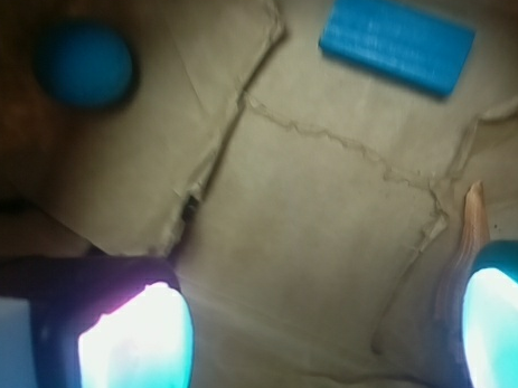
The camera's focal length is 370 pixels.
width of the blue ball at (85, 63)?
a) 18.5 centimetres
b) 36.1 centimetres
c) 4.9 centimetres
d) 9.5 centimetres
c

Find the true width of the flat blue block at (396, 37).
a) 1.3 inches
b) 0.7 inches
a

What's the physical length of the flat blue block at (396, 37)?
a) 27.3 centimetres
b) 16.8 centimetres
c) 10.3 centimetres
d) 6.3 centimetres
d

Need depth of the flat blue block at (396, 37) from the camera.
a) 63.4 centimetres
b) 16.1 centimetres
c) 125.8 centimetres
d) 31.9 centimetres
b

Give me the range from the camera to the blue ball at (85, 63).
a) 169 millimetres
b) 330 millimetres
a

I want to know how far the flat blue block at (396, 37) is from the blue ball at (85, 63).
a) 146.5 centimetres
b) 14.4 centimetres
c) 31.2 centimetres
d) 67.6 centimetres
b

